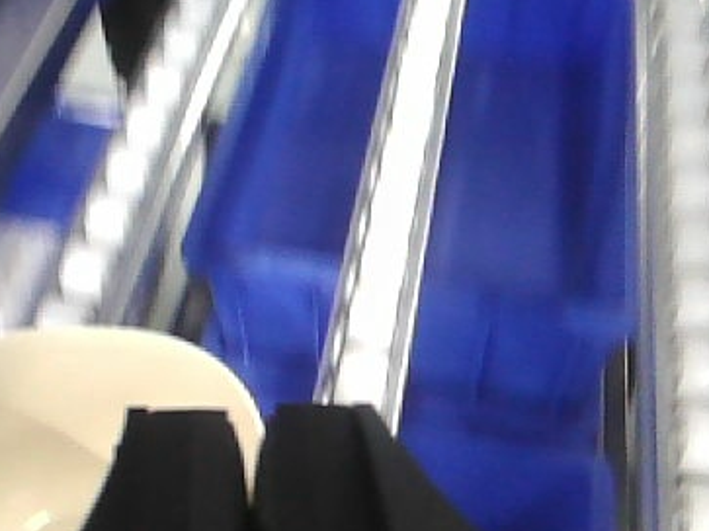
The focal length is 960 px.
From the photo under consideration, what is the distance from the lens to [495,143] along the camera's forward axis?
102.5 cm

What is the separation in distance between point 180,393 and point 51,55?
0.306 m

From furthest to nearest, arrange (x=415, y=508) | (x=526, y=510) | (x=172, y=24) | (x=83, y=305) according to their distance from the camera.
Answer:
(x=526, y=510) → (x=172, y=24) → (x=83, y=305) → (x=415, y=508)

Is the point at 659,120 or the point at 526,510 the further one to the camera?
the point at 526,510

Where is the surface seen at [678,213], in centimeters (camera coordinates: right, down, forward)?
(16.3, -2.7, 51.2)

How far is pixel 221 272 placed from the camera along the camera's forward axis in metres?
0.785

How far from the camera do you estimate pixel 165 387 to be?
31.3cm

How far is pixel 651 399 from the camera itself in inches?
17.82

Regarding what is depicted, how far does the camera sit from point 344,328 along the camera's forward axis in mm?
436

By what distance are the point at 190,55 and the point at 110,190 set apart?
0.121 m

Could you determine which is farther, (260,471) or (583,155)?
(583,155)

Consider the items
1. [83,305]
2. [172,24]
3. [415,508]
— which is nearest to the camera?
[415,508]

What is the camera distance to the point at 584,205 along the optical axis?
96.7 cm

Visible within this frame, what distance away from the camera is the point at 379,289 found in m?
0.447

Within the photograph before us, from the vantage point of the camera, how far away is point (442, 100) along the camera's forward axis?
0.532 metres

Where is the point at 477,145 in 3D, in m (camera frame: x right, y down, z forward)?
(0.128, -0.127, 1.022)

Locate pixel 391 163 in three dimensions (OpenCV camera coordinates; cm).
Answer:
(1.9, -5.3, 49.6)

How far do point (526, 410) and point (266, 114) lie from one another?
39.1cm

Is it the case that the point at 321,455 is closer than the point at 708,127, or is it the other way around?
the point at 321,455

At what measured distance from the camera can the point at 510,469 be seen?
0.859 metres

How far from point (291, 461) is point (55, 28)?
50.2cm

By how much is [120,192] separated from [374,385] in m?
0.180

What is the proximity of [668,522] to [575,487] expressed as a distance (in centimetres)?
44.8
